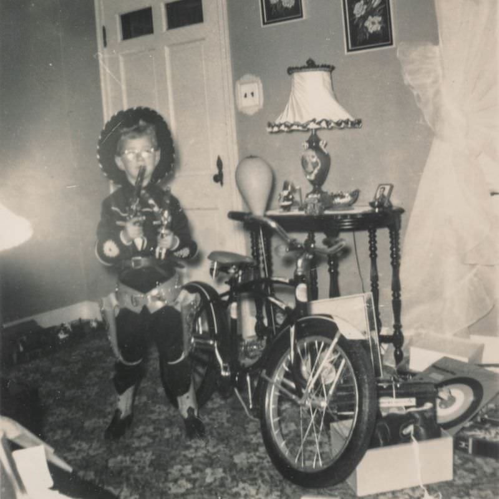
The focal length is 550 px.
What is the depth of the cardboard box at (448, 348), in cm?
260.9
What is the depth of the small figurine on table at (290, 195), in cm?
289.5
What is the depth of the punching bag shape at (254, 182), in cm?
275.8
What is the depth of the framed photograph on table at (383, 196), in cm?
275.2
